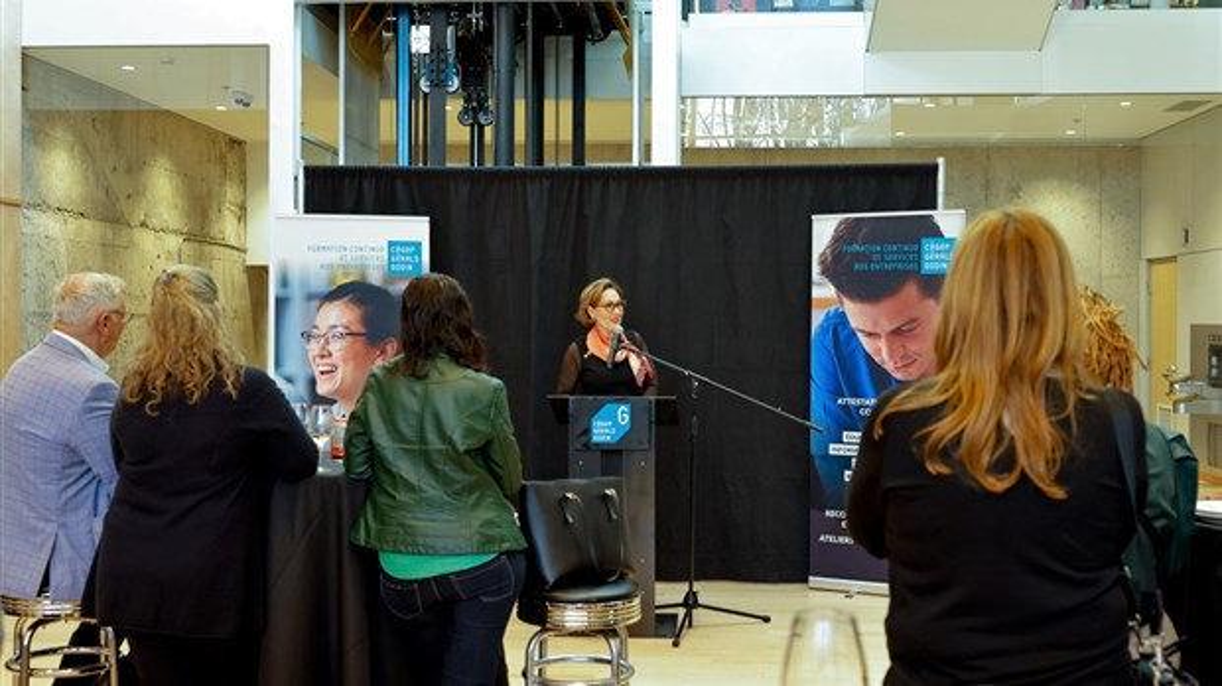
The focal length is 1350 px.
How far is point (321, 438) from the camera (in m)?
4.176
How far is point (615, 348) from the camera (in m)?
5.854
